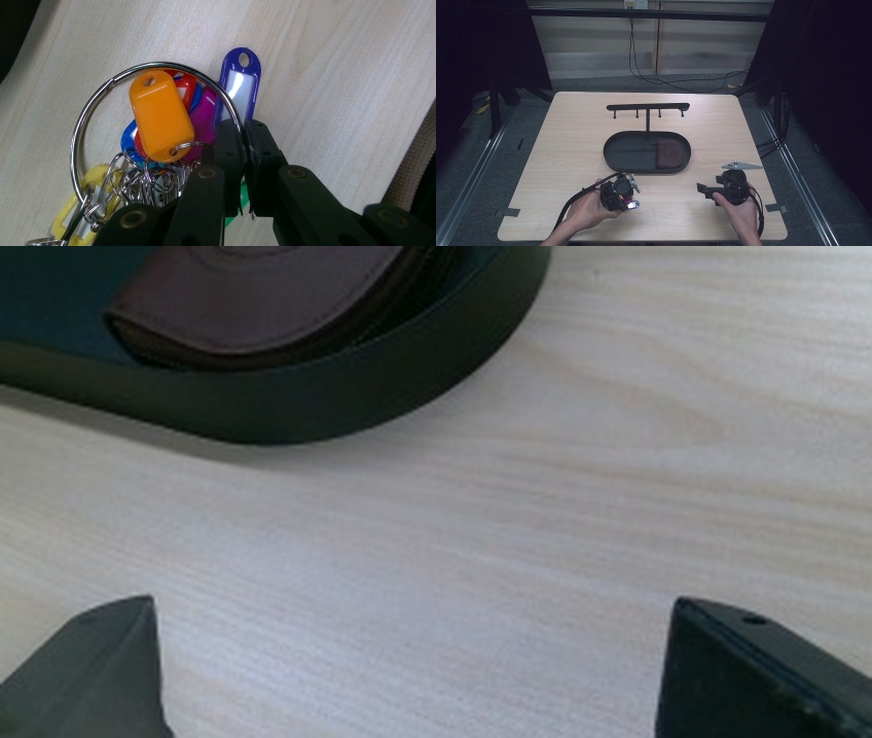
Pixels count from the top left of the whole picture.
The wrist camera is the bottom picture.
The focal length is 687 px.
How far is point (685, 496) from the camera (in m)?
0.161
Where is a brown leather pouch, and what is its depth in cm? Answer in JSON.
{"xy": [285, 266], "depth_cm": 18.7}
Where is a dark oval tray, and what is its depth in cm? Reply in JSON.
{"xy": [202, 380], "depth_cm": 17.8}
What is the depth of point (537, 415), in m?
0.182
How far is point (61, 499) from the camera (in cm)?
21.3
